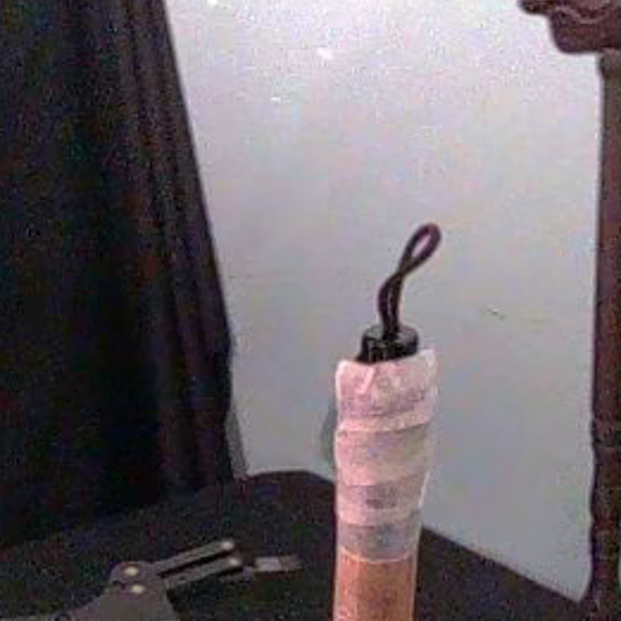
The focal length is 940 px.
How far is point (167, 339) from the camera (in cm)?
95.0
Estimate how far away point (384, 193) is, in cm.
69.1
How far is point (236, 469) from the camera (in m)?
1.01
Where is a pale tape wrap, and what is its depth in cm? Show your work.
Pixel: (389, 396)
Edges: (336, 455), (429, 455)
Size in the image = 429 - 336 = 93 px
Actual size ≈ 1.2 cm
Distance from the camera = focal length × actual size / size in the image = 940 × 1.2 / 93 = 12.1 cm
